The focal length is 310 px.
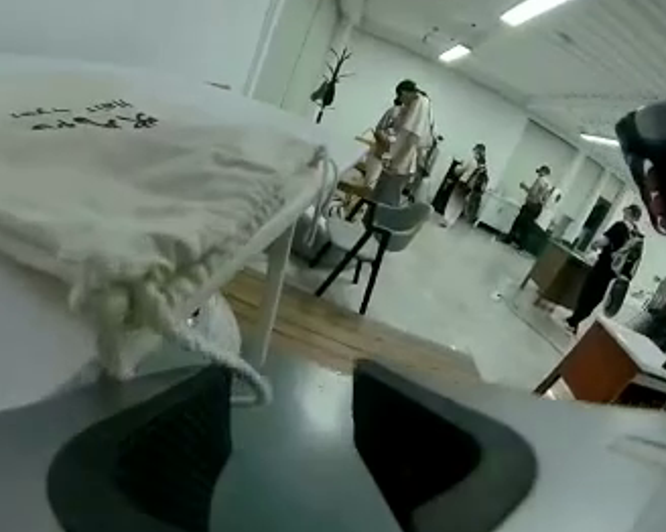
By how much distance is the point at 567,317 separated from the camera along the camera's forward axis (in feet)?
11.835

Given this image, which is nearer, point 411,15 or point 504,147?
point 411,15

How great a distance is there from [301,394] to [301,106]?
4481 mm

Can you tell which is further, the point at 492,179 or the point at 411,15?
the point at 492,179

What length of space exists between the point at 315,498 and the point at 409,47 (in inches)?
223.47

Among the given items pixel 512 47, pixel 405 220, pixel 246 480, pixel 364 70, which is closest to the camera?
pixel 246 480

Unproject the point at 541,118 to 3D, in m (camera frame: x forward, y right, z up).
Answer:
(4.623, 3.833, 2.491)

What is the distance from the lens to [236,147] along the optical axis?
0.187 meters

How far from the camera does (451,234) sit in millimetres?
4840

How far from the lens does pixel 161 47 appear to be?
76.1 cm

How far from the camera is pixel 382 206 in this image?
205.4 cm

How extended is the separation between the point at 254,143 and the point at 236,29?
4.884ft

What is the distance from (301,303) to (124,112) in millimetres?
1506

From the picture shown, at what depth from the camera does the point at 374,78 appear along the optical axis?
453.5 centimetres

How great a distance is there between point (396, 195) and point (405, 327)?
3.363 ft

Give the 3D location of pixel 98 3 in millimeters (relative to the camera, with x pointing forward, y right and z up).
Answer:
(443, -563, 619)

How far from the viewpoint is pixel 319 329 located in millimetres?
1512

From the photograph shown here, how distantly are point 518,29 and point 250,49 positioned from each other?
3.409 metres

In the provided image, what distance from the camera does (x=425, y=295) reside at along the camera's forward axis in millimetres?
2722

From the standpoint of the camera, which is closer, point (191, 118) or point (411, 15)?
point (191, 118)

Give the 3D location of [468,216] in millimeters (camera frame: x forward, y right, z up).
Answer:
(5510, 2540, 874)

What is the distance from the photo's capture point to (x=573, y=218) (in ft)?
17.025

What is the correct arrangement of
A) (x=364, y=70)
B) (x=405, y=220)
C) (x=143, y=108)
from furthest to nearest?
(x=364, y=70) → (x=405, y=220) → (x=143, y=108)
